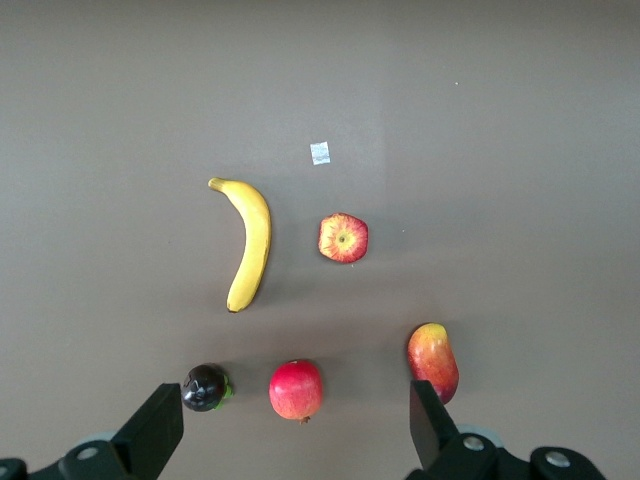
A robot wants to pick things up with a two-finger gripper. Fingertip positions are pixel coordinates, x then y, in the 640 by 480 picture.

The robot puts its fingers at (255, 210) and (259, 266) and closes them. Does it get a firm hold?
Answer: No

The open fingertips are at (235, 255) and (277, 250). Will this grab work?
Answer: Yes

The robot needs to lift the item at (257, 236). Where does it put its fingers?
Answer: [[239, 242], [279, 236]]

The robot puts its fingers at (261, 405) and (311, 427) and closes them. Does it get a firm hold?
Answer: No

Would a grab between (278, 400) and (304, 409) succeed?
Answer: No

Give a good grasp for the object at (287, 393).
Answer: [[265, 385], [328, 391]]

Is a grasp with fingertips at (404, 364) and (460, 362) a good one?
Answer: Yes

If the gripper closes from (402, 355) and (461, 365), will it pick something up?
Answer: Yes

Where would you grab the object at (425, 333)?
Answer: [[403, 368], [458, 351]]

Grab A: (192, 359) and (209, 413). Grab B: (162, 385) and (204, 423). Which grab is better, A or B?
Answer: A

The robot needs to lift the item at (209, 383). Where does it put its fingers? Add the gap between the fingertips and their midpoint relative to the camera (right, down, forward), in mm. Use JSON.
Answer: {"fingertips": [[184, 365], [225, 406]], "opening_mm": 83, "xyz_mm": [-169, 204, 554]}

